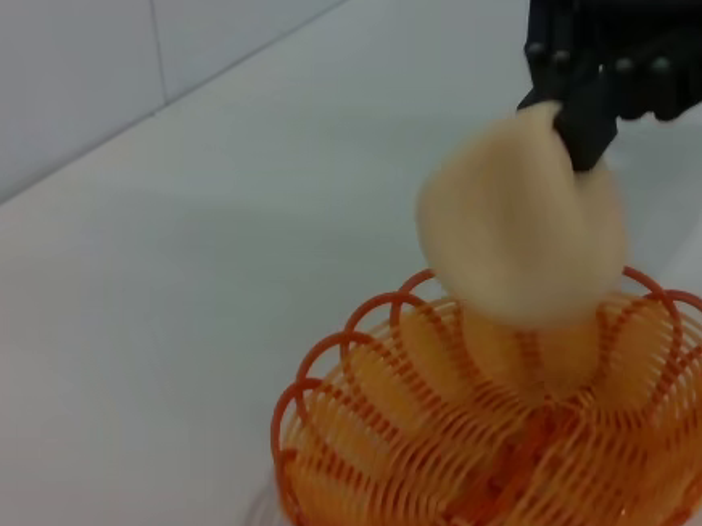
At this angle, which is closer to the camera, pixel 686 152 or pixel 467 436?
pixel 467 436

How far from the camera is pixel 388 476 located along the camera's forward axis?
0.323 metres

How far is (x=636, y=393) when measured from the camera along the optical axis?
35.3cm

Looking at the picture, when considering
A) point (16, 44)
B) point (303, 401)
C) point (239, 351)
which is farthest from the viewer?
point (16, 44)

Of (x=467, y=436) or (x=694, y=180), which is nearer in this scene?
(x=467, y=436)

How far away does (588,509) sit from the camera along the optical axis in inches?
12.30

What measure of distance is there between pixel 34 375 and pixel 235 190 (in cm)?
17.9

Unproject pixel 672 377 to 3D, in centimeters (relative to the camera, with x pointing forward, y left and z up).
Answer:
(34.7, -11.5, -4.1)

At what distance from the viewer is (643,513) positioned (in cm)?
29.5

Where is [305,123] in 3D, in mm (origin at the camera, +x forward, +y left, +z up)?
(623, 29, 88)

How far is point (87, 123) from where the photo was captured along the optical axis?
577 mm

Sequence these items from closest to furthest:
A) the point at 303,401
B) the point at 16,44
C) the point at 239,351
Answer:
the point at 303,401 < the point at 239,351 < the point at 16,44

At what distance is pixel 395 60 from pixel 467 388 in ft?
1.360

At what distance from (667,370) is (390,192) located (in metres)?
0.224

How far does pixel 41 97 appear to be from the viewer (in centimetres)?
54.0

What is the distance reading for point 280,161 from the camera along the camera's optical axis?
1.880 feet

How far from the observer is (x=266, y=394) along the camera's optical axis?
1.262ft

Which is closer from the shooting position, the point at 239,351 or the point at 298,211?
the point at 239,351

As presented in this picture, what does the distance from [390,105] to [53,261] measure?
0.261 meters

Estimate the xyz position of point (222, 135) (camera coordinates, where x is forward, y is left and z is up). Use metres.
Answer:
(0.606, 0.078, 0.078)

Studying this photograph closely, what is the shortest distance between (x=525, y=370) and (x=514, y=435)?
0.101ft

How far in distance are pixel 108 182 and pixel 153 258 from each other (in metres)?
0.093

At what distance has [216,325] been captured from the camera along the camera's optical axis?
0.427 meters
